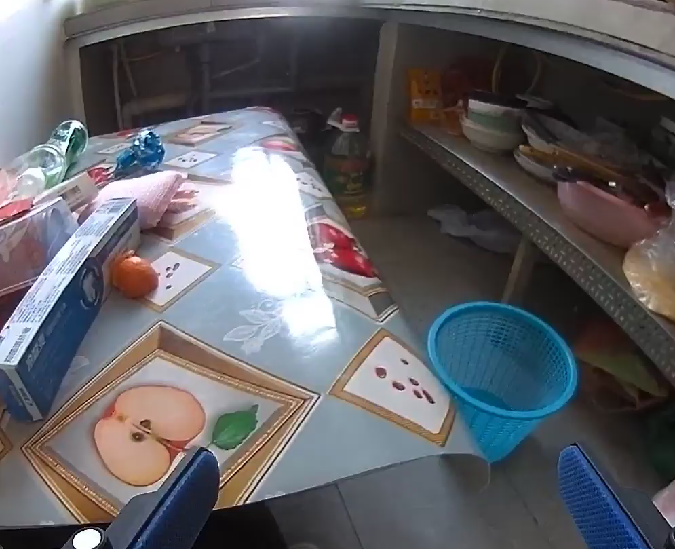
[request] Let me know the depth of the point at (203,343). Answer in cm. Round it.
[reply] ~26 centimeters
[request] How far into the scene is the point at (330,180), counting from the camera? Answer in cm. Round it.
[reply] ~133 centimeters
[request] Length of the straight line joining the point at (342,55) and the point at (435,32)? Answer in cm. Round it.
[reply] ~56 centimeters
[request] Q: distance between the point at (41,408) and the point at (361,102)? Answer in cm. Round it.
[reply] ~169 centimeters
